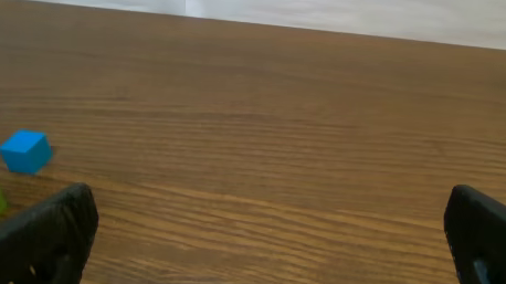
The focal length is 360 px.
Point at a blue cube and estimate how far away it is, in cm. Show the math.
Position in the image: (24, 150)
Edges: (13, 136), (40, 168)
Apparent size = sqrt((40 - 13)**2 + (168 - 136)**2) = 42 px
Real size ~ 3.8 cm
Distance from the camera = focal length * real size / apparent size = 360 * 3.8 / 42 = 32.6 cm
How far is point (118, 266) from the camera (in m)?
0.253
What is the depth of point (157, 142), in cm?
36.7
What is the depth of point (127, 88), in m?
0.446
